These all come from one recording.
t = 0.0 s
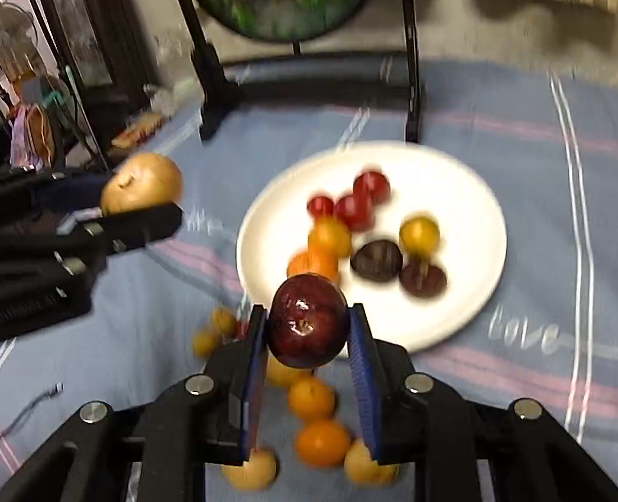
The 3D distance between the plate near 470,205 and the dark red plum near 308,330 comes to 290 millimetres.
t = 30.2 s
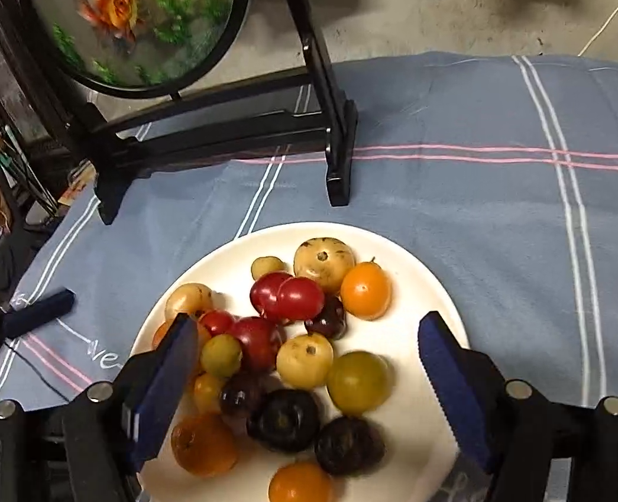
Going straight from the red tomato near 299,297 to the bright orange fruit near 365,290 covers 45 millimetres.
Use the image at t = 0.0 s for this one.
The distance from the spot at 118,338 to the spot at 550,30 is 1216 millimetres.
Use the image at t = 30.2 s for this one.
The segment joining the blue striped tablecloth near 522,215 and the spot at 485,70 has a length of 232 millimetres.
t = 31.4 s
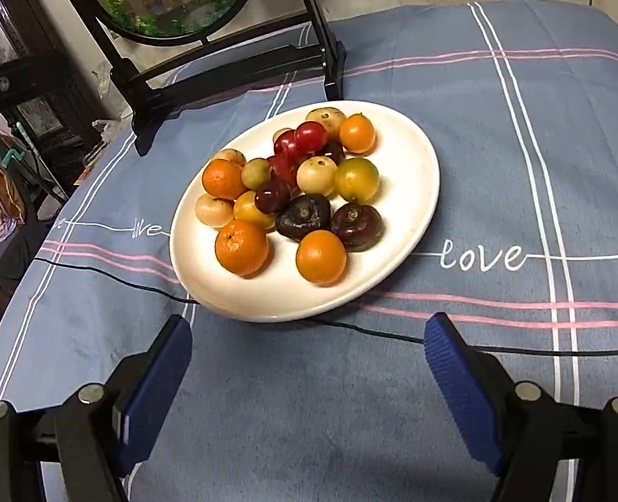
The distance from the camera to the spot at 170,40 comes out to 452 millimetres.
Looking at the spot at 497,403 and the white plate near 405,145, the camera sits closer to the spot at 497,403.
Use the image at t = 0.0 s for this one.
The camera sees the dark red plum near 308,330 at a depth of 109 millimetres.
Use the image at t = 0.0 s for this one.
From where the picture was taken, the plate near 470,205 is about 339 millimetres away.
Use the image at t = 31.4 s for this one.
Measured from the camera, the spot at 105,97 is 1335 millimetres away.
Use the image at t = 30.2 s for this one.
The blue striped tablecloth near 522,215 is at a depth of 258 millimetres.
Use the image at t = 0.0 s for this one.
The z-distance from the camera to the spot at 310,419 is 247 millimetres.
